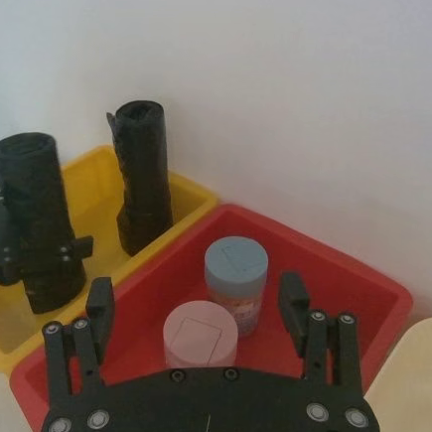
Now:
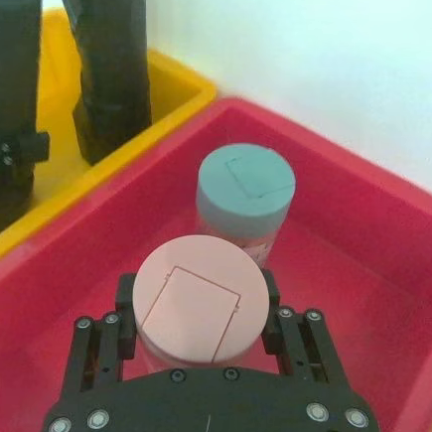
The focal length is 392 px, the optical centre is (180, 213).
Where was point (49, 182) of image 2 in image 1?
[98, 269]
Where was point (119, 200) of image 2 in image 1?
[153, 277]
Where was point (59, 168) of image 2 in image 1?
[105, 258]
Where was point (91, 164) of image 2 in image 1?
[131, 255]
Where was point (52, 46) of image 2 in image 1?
[99, 171]
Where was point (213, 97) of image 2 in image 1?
[215, 204]
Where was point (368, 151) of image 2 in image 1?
[321, 236]
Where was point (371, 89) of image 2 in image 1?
[314, 197]
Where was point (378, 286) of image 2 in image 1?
hidden
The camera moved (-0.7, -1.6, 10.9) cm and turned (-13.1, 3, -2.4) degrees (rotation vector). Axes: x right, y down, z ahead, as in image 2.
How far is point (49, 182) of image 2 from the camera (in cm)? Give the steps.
Match in image 1: (98, 269)
Lens distortion: small
Without the rotation = (98, 269) rotated by (13.1, -3, 2.4) degrees = (76, 175)
Shift in x = 76 - 49 = 27 px
Pixels from centre = 76 - 180 = -104 px
Depth = (focal length * move right - pixels from centre * move ahead) / shift = (392 * (-0.7) - (-104) * 10.9) / 27 = (-274.4 - (-1133.6)) / 27 = 859.2 / 27 = 31.8 cm
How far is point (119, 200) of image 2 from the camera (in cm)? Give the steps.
Match in image 1: (153, 277)
Lens distortion: small
Without the rotation = (153, 277) rotated by (13.1, -3, 2.4) degrees = (132, 185)
Shift in y = 185 - 200 = -15 px
Pixels from centre = 185 - 213 = -28 px
Depth = (focal length * move down - pixels from centre * move ahead) / shift = (392 * (-1.6) - (-28) * 10.9) / (-15) = (-627.2 - (-305.2)) / (-15) = -322 / (-15) = 21.5 cm
